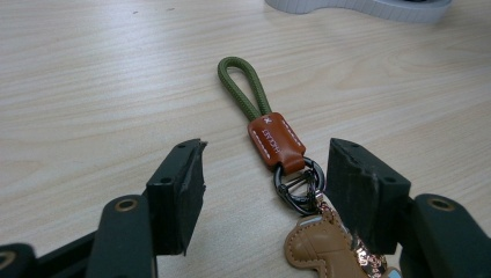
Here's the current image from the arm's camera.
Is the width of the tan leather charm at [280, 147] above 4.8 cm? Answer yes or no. no
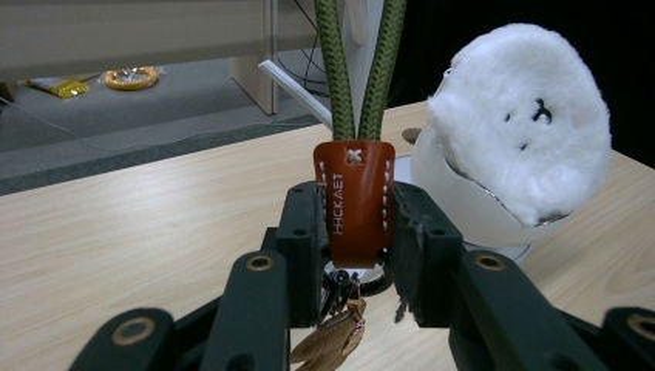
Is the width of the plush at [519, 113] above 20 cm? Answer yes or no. no
